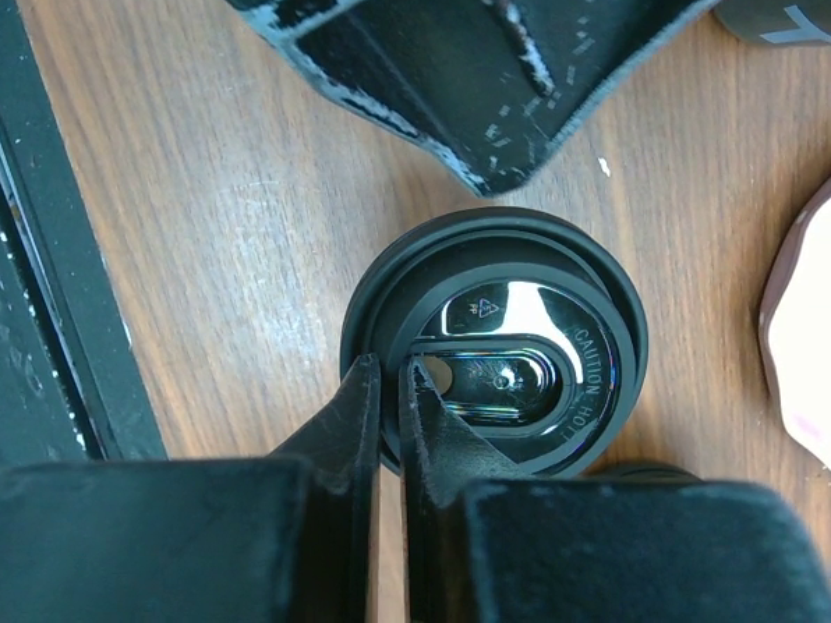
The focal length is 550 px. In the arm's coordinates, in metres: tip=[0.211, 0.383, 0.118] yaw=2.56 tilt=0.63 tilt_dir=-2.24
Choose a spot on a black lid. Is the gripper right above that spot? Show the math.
Black lid: pixel (494, 353)
Going straight down, the gripper lands at: (377, 278)
Gap right in the image ≈ 0.027 m
Gap up in the image ≈ 0.005 m (measured in the arm's xy plane; from this camera angle, the point appears below the landing spot)
Image right, in the arm's axes = (cos(yaw), sin(yaw)) = (cos(2.56), sin(2.56)) = (-0.836, 0.549)
Image up, in the arm's axes = (-sin(yaw), cos(yaw)) = (-0.549, -0.836)
Move = gap right · image right + gap up · image up = 0.027 · (-0.836, 0.549) + 0.005 · (-0.549, -0.836) = (-0.025, 0.011) m
Goal = tip + move = (0.211, 0.383) + (-0.025, 0.011) = (0.186, 0.394) m
Length of the move = √((-0.025)² + 0.011²) = 0.027 m
Lined up (within 0.02 m)? 0.027 ≥ 0.02, so no
